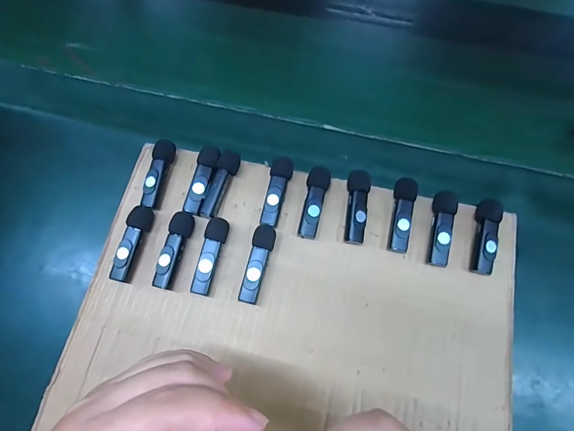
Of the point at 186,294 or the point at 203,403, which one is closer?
the point at 203,403

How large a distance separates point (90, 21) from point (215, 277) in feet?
1.987

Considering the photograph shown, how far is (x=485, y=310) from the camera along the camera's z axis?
27.2 centimetres

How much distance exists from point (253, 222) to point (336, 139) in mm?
132

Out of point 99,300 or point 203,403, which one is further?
point 99,300

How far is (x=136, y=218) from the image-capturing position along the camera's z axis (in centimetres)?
28.8

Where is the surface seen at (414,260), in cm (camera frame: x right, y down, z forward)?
(10.9, 3.9, 28.8)

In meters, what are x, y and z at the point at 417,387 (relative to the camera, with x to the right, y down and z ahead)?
(0.100, 0.132, 0.258)

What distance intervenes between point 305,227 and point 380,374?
0.423 ft

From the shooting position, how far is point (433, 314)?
27.4cm

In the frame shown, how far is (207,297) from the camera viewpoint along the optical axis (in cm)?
28.1

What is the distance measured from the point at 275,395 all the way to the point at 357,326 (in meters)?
0.083

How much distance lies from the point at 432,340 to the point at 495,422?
68 millimetres

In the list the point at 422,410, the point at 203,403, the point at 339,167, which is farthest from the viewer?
the point at 339,167

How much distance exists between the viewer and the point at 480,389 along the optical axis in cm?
25.7

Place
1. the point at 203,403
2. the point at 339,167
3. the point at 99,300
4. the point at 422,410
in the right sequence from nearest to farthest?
the point at 203,403 → the point at 422,410 → the point at 99,300 → the point at 339,167

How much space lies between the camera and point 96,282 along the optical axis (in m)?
0.286

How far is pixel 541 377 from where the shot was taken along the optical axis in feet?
0.924

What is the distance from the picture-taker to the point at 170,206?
12.13 inches

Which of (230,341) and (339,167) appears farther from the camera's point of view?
(339,167)

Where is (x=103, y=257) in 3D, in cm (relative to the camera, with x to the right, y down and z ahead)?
(-15.9, 3.6, 29.2)

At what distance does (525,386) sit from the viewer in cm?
28.0

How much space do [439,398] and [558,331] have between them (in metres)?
0.130
